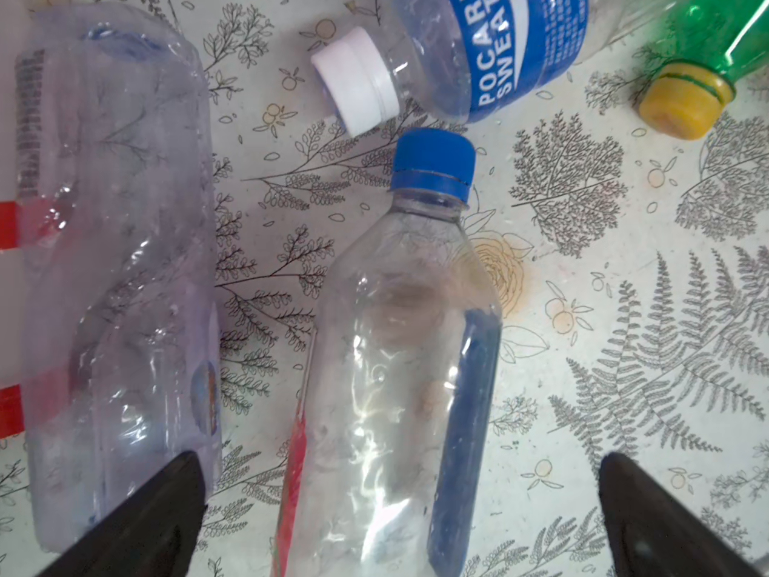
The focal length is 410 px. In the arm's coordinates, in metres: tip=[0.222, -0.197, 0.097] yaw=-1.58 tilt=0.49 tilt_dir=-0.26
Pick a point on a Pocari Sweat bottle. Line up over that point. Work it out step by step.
Pocari Sweat bottle: pixel (494, 19)
Where the gripper would land: (388, 425)
Gap right in the image ≈ 0.033 m
Gap up in the image ≈ 0.114 m
Image right, in the arm's axes = (cos(yaw), sin(yaw)) = (cos(-1.58), sin(-1.58)) = (-0.009, -1.000)
Image up, in the arm's axes = (-sin(yaw), cos(yaw)) = (1.000, -0.009)
Move = gap right × image right + gap up × image up = 0.033 × (-0.009, -1.000) + 0.114 × (1.000, -0.009) = (0.114, -0.034) m
Target = tip + move = (0.222, -0.197) + (0.114, -0.034) = (0.336, -0.231) m
Distance to move = √(0.114² + (-0.034)²) = 0.119 m
Lined up before moving (within 0.02 m)? 0.119 ≥ 0.02, so no
